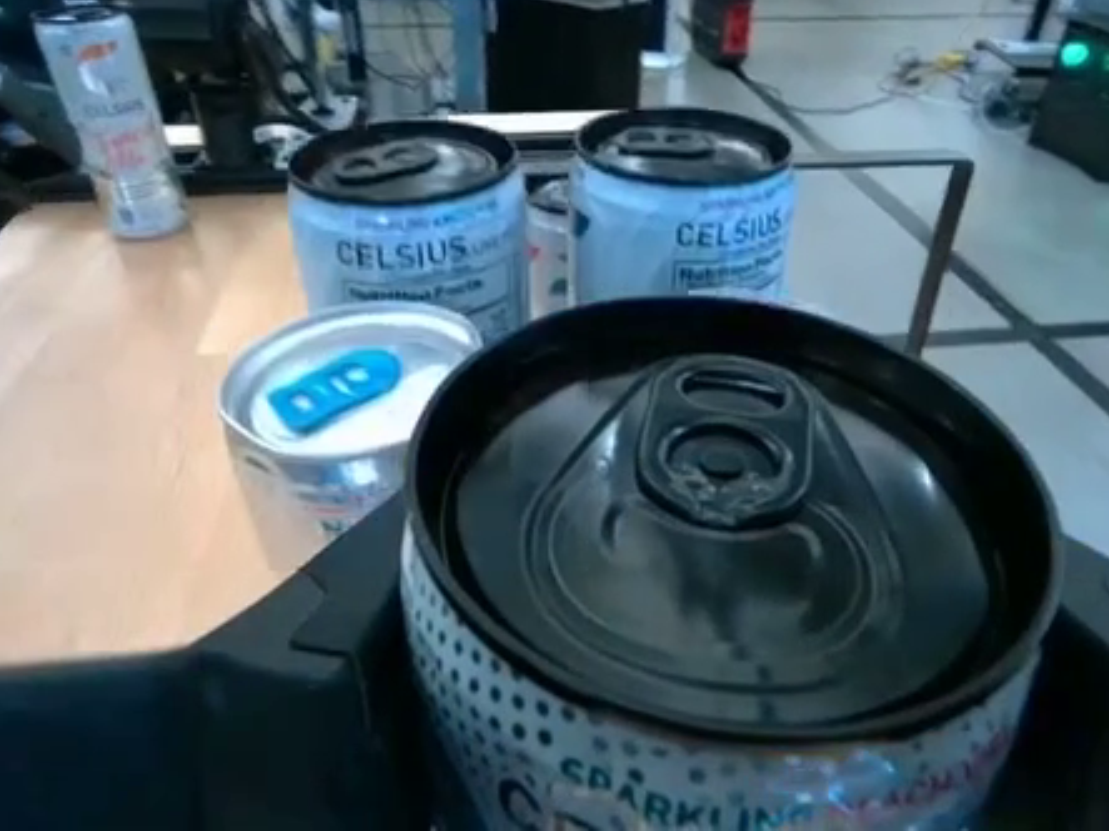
Judging by the image, how wide do you think the can seen at 406,196 is? Report lengths in cm.
I'd put it at 5.3 centimeters.
How far is the canned beverage seen at 91,46 from me, looking through this camera? Report lengths in cm.
Close to 53.5 centimeters.
